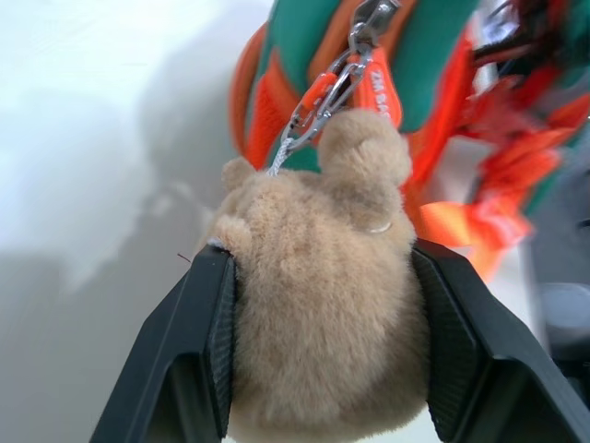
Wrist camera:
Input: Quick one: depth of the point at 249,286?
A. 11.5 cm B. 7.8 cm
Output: B
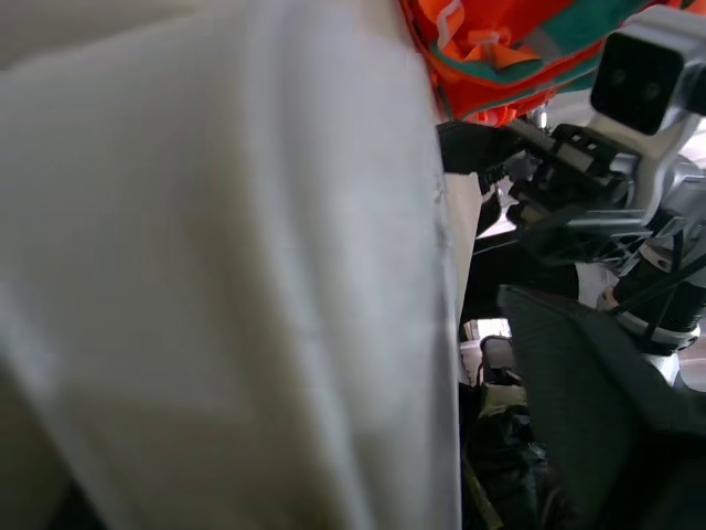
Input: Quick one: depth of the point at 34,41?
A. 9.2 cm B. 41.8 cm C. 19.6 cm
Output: A
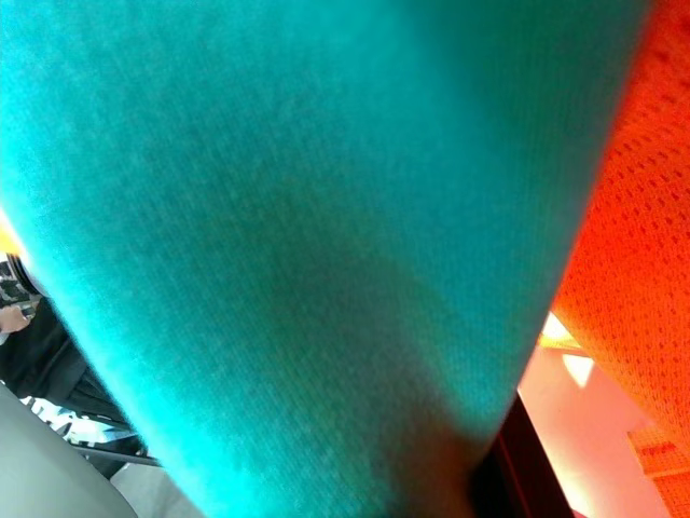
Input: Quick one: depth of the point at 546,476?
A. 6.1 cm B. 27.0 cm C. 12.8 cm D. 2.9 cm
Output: A
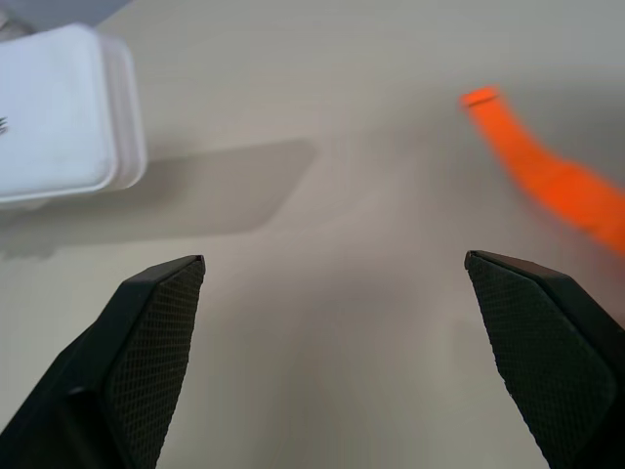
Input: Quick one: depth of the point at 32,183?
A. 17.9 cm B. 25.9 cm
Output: A
